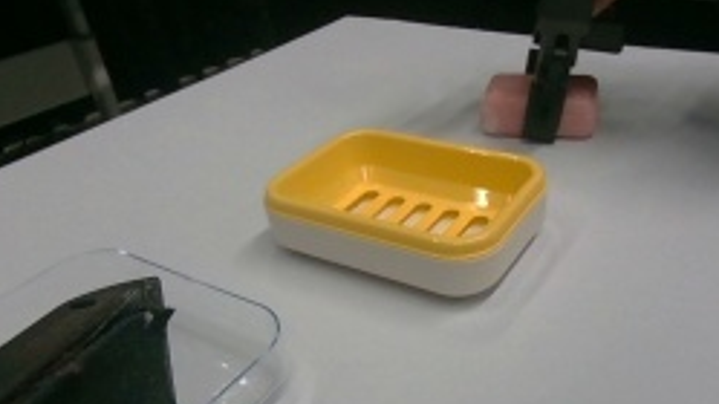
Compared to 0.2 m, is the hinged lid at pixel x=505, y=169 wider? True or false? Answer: I can't spot any hinged lid.
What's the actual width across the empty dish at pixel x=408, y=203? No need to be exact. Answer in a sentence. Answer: The real width of the empty dish at pixel x=408, y=203 is roughly 0.14 m.
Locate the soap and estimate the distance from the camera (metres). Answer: x=581, y=102, 0.41 m
